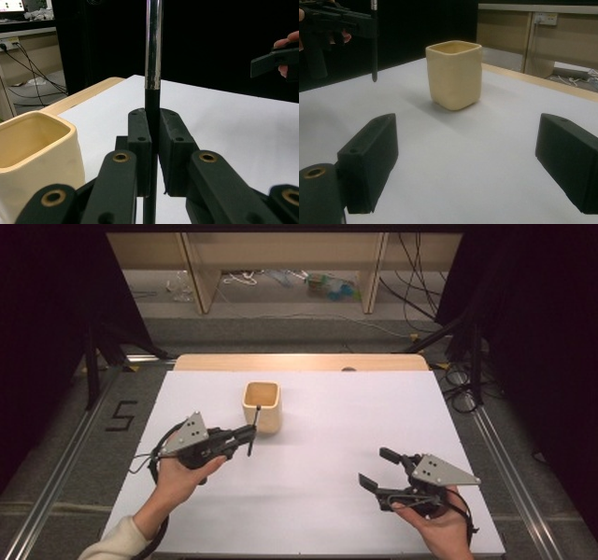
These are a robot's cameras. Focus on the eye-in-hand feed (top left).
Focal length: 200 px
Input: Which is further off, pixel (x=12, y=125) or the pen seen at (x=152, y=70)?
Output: Pixel (x=12, y=125).
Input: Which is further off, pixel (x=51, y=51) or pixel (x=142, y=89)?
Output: Pixel (x=51, y=51).
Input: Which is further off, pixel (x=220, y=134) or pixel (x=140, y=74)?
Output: Pixel (x=140, y=74).
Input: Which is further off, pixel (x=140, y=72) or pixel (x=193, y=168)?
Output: Pixel (x=140, y=72).
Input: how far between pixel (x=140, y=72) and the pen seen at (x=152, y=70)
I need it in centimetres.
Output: 130.0 cm.
